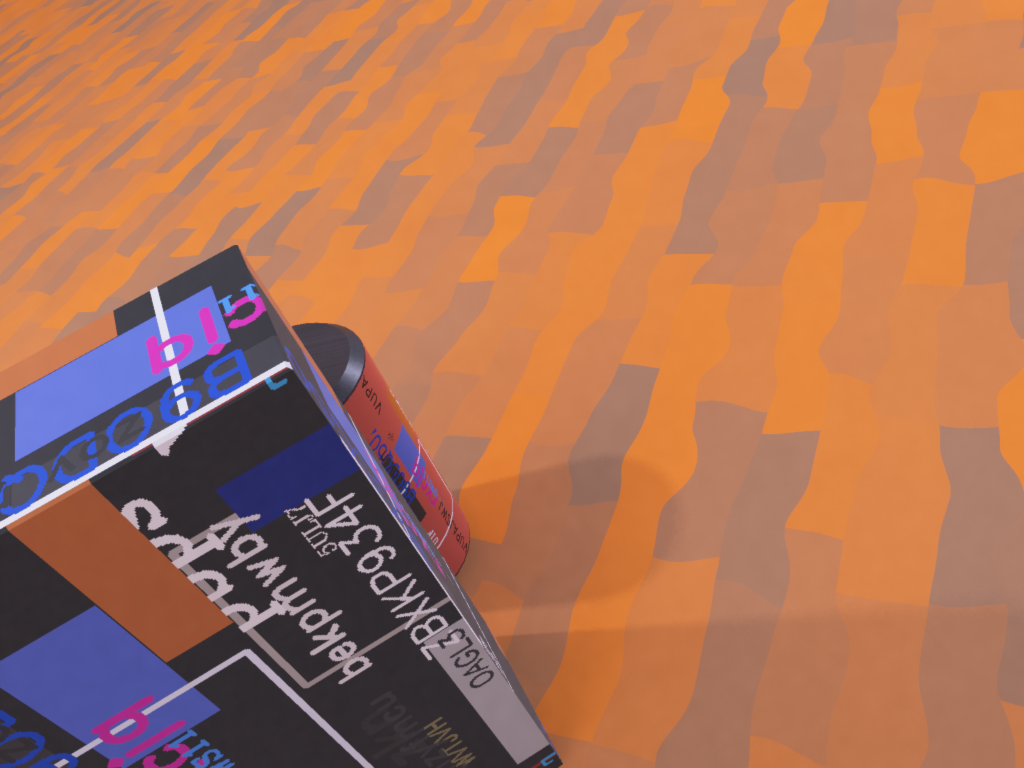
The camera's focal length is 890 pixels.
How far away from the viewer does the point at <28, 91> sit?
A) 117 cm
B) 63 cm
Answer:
A
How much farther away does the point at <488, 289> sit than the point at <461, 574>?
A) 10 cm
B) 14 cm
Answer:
B
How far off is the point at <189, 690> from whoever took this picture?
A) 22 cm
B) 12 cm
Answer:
A
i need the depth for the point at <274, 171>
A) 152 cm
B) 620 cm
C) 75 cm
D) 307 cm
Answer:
C
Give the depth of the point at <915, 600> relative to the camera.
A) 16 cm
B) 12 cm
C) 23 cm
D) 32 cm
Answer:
D
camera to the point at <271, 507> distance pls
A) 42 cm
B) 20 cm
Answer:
B
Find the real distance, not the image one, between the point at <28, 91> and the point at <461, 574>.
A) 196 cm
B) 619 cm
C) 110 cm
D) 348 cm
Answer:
C
